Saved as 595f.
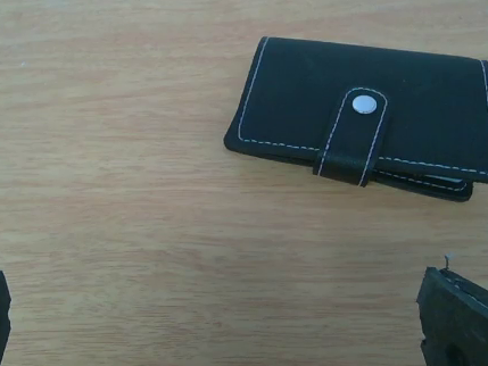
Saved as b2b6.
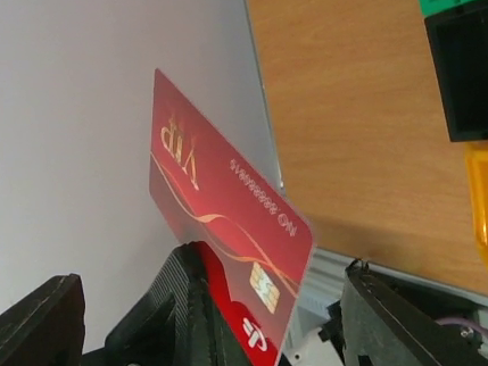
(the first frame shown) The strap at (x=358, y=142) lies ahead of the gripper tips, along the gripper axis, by 9 centimetres.
